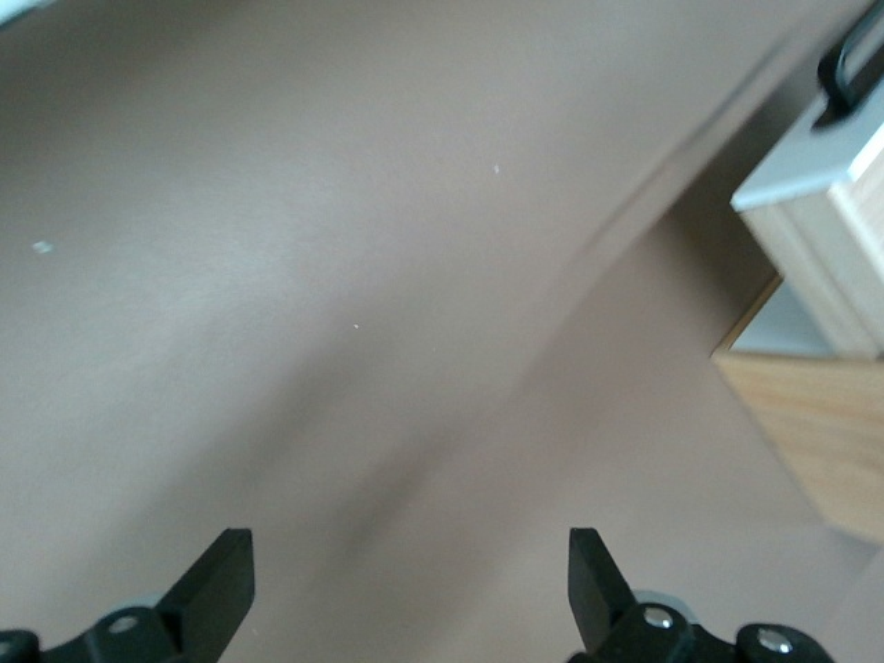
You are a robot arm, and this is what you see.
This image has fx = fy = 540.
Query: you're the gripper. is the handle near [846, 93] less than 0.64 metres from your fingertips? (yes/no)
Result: Yes
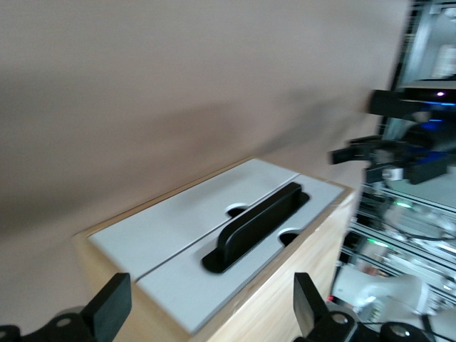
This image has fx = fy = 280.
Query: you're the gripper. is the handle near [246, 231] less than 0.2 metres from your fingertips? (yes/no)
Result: Yes
